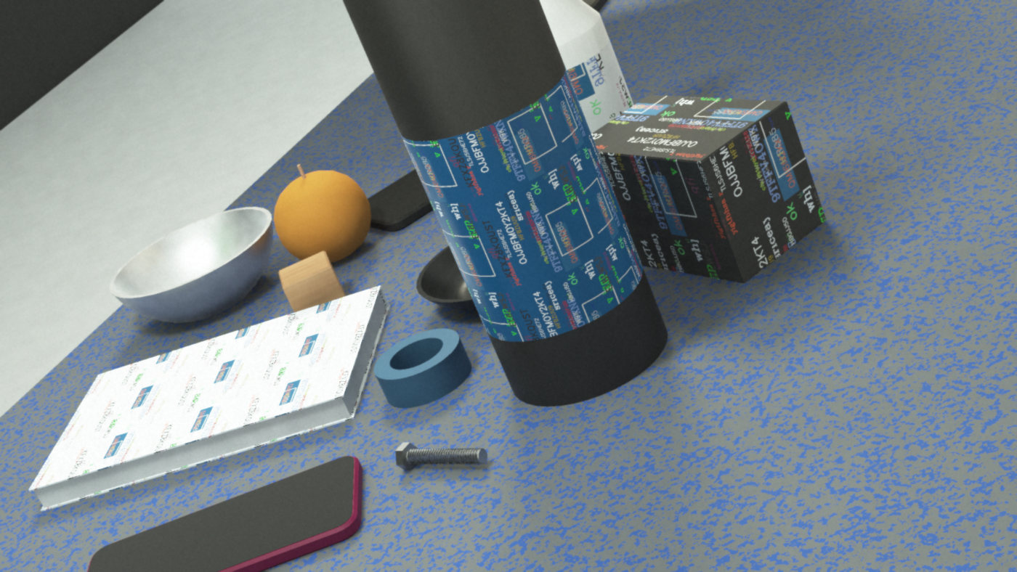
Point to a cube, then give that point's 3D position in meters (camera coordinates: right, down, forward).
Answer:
[311, 282], at (-0.124, -0.002, 1.082)

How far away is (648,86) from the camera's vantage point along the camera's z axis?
4.136 ft

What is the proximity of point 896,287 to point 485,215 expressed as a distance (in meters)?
0.208

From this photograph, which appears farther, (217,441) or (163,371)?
(163,371)

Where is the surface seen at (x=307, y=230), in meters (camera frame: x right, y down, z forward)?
(-0.134, -0.037, 1.147)

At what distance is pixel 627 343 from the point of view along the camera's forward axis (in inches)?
34.13

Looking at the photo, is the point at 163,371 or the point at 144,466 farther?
the point at 163,371

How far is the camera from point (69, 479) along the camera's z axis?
98.8 cm

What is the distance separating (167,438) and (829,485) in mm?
420

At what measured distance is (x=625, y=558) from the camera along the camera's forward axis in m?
0.734

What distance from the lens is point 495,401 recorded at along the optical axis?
2.978 feet

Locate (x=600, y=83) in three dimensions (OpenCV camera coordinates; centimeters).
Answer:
(5.6, -12.5, 105.5)

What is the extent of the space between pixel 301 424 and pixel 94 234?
3.165m

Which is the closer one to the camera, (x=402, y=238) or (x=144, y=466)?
(x=144, y=466)

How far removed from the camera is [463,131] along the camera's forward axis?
0.812m

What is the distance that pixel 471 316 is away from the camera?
3.332 feet

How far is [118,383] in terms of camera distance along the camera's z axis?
108.8cm

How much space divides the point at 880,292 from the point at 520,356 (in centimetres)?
18.3
